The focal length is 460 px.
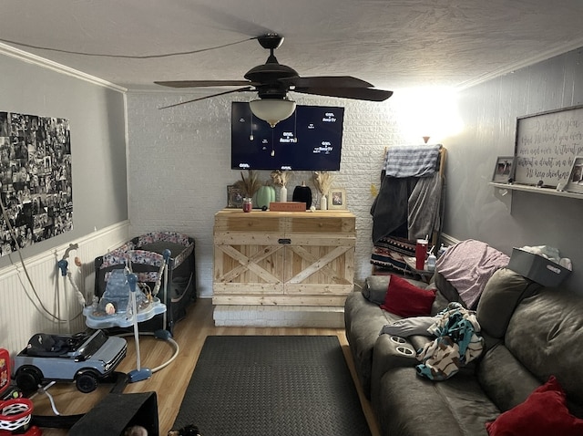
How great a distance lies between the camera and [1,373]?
2.95 metres

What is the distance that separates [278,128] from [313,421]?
10.2ft

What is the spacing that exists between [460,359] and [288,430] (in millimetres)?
1133

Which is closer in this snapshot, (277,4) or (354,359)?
(277,4)

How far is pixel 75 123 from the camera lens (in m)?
4.00

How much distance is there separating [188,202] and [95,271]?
137 centimetres

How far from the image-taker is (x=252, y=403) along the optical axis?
314 cm

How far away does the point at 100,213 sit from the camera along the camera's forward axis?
4555mm

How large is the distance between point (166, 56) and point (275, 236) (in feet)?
6.57

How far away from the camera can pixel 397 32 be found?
2502 millimetres

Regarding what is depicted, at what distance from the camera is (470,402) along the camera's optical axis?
248 centimetres

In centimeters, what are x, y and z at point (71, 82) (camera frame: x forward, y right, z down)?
(393, -187, -115)

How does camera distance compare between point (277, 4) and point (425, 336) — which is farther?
point (425, 336)

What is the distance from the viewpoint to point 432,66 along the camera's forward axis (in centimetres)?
345

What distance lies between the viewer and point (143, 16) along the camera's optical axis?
2.24m

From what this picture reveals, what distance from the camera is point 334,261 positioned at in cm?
459

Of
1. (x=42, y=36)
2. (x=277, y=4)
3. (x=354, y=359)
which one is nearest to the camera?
(x=277, y=4)

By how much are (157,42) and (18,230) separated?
1.64m

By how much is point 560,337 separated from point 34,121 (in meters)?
3.64

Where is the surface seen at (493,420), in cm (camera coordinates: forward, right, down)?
(230, 100, 100)

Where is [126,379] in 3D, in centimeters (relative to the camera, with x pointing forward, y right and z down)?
(337, -120, 118)

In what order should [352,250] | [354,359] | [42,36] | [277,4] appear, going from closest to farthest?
[277,4] → [42,36] → [354,359] → [352,250]

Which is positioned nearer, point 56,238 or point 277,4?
point 277,4
